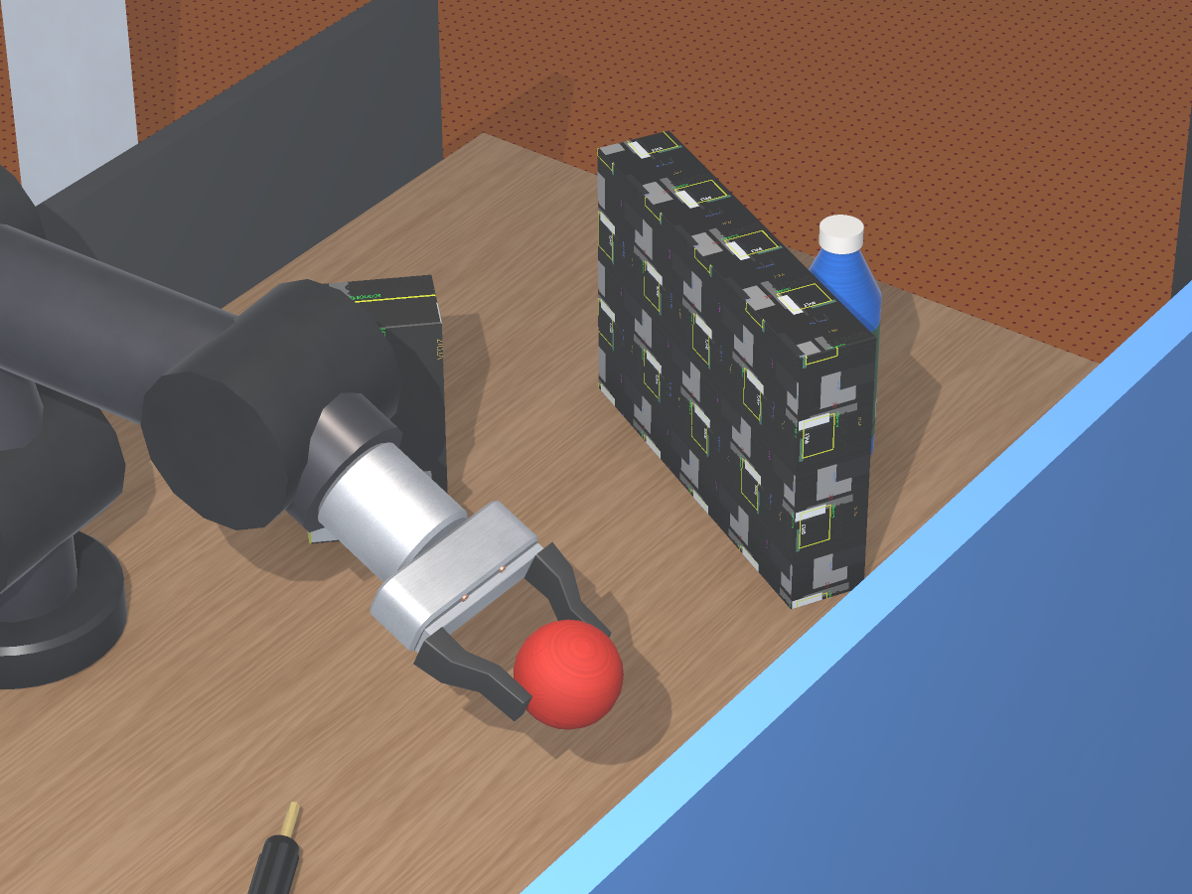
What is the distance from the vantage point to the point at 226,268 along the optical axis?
2.752 meters

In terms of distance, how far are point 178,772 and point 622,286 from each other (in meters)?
0.494

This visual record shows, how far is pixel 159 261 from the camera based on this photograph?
2.678m

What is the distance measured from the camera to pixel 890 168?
4.280 meters

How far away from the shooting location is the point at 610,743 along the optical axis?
88.98 inches

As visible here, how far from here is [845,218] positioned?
242.9cm

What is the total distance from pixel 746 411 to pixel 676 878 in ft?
3.392

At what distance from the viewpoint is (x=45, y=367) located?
2164 mm

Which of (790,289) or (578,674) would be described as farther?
(790,289)

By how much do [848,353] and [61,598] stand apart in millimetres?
536

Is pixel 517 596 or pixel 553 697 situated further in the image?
pixel 517 596

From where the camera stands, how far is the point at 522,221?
277.4cm

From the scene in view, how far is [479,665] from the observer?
6.787 ft

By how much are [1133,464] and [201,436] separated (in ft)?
2.341

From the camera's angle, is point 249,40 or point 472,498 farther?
point 249,40

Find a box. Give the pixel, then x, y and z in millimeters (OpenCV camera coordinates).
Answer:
(735, 367), at (92, -53, 2349)

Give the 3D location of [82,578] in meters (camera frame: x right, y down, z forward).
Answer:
(-0.338, 0.087, 2.345)

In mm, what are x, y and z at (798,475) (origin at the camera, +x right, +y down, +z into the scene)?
(131, 18, 2308)
